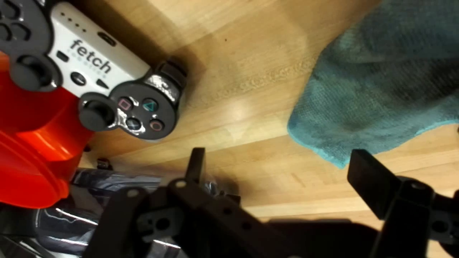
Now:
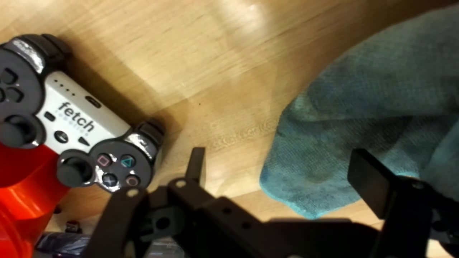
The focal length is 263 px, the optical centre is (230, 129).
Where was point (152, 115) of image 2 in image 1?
[172, 54]
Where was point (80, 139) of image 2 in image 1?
[98, 81]
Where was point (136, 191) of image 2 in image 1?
on the gripper
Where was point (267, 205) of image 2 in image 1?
[295, 149]
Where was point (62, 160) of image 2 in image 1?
[83, 104]
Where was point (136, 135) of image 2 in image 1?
[157, 77]
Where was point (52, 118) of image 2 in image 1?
[65, 58]
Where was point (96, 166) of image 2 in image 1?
[118, 110]
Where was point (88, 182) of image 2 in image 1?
[112, 126]
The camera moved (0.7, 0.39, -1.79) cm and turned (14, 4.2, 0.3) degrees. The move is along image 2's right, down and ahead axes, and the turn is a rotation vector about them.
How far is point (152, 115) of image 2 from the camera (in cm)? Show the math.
Same point in image 1: (172, 54)
Lens distortion: small
Without the rotation = (172, 54) rotated by (-14, -4.2, -0.3) degrees = (154, 120)
Disparity in y = 120 - 115 = 5 px, too small to triangulate
Estimated depth: about 21.5 cm
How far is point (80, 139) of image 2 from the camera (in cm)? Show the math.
Same point in image 1: (98, 81)
Lens distortion: small
Without the rotation = (98, 81) rotated by (-14, -4.2, -0.3) degrees = (75, 146)
Disparity in y = 146 - 139 = 7 px, too small to triangulate
Estimated depth: about 18.1 cm
